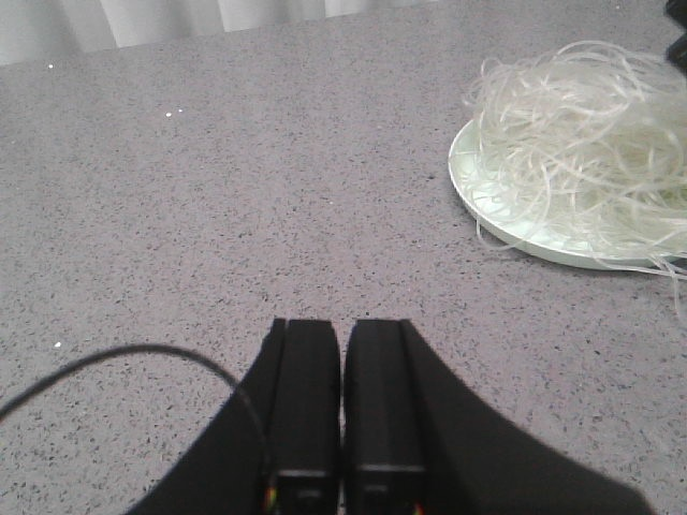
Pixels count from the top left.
### Check if the surface at (215, 411) is closer to camera than the surface at (380, 474). Answer in JSON.
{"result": false}

### Estimate the camera's range to the surface at (599, 453). Answer in mm. Answer in JSON.
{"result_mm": 241}

### So which is further, the surface at (557, 397) or the surface at (18, 180)? Answer in JSON.
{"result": "surface at (18, 180)"}

